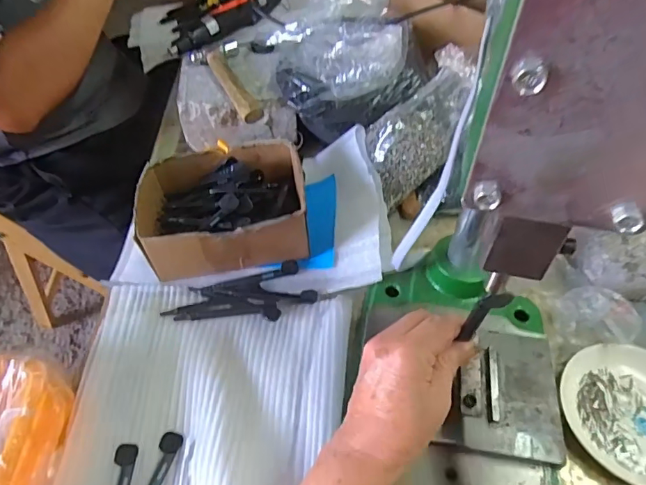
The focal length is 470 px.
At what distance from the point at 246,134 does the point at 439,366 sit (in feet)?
1.279

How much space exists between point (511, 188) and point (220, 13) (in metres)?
0.532

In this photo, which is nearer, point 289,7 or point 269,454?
point 269,454

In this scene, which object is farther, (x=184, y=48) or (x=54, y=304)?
(x=54, y=304)

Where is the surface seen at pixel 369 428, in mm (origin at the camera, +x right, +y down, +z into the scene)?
(28, 114, 290)

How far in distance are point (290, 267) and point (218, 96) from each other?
0.223 m

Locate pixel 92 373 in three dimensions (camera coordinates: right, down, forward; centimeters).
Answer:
(-20.1, 11.5, 41.4)

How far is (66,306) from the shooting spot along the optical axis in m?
1.058

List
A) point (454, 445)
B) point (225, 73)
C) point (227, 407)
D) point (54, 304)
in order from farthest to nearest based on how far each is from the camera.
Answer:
point (54, 304) → point (225, 73) → point (227, 407) → point (454, 445)

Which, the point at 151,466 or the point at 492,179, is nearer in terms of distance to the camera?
the point at 492,179

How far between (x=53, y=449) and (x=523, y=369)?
37.7 centimetres

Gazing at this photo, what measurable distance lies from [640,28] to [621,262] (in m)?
0.348

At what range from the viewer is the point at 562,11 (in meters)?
0.144

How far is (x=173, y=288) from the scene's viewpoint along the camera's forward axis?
47.3 centimetres

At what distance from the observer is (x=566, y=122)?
17.1cm

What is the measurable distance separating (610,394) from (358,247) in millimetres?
255

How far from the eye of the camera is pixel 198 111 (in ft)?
1.820

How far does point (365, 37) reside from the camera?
1.620 feet

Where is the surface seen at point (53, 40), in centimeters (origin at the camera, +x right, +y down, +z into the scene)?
(-30.9, -23.1, 54.2)

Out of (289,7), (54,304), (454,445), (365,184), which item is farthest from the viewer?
(54,304)

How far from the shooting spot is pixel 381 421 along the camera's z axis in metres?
0.288

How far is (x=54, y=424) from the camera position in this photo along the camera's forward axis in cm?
38.1

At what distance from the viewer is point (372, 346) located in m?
0.302
